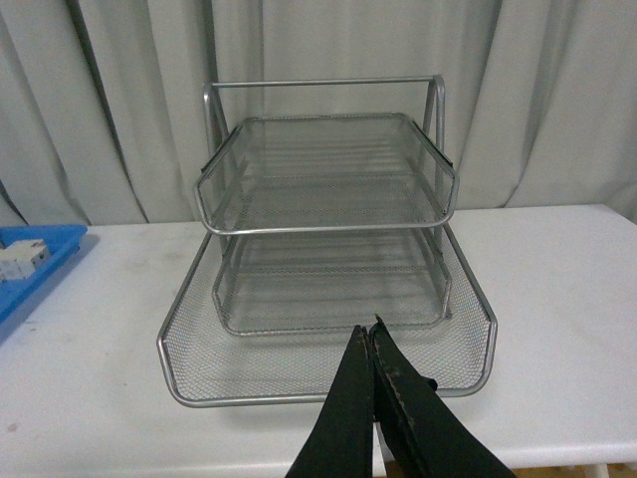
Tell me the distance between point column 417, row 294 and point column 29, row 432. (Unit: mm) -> 461
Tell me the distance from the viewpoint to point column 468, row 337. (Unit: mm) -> 316
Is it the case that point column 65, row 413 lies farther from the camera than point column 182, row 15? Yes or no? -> no
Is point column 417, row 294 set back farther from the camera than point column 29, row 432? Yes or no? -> yes
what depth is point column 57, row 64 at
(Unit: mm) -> 557
